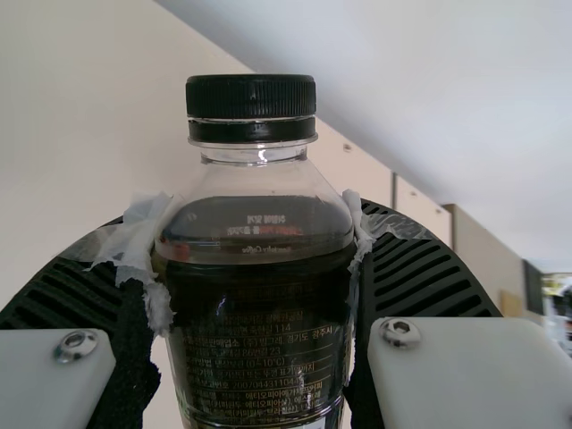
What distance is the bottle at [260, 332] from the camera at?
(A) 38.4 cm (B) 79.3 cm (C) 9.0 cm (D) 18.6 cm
C
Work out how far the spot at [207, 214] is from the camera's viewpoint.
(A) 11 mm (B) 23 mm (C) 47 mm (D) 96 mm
D
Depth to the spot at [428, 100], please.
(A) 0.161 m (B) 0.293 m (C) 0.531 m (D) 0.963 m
C
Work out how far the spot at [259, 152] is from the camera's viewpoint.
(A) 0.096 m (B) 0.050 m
A
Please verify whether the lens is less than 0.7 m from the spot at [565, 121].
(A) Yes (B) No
A
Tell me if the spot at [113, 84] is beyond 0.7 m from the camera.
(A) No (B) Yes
A
